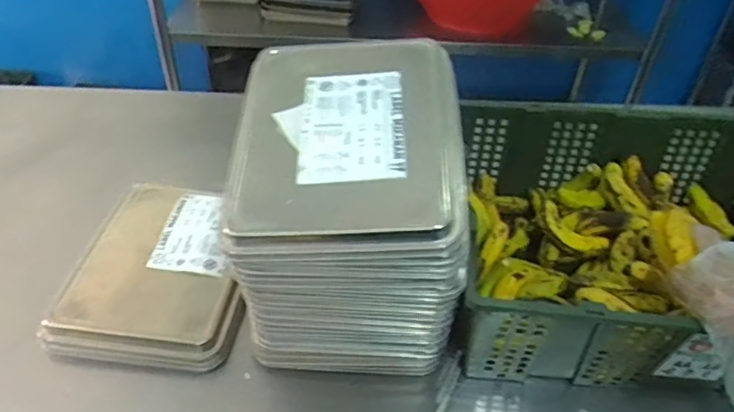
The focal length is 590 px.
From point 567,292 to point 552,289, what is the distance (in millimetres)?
25

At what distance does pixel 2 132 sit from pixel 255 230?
801 millimetres

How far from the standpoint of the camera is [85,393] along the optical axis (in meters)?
0.681

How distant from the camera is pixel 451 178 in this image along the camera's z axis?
569 millimetres

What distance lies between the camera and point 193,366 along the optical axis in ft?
2.315

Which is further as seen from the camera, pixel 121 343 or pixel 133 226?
pixel 133 226

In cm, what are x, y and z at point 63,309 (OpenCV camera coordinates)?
(-37.3, 12.7, 72.1)

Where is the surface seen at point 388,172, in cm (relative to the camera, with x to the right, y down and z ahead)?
(2.0, -3.1, 55.4)

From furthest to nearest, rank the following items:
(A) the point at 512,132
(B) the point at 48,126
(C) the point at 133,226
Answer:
(B) the point at 48,126
(A) the point at 512,132
(C) the point at 133,226

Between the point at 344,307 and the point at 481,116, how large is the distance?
436 millimetres

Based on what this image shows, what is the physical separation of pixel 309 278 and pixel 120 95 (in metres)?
0.760

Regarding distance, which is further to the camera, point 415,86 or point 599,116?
point 599,116

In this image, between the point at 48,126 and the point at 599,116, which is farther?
the point at 48,126

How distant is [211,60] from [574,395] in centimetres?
189.7

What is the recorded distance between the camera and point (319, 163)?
0.570 metres

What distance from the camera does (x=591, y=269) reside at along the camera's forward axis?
784 millimetres

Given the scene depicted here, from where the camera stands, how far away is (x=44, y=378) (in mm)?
697

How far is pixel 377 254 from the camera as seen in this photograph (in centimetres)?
52.7

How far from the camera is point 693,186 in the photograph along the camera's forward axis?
3.331 ft

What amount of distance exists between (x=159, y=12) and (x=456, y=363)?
1477mm

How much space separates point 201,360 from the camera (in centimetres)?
70.4

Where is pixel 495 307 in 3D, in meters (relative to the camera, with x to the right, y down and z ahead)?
(0.130, 0.102, 0.591)

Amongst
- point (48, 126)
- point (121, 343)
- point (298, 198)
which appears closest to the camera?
point (298, 198)
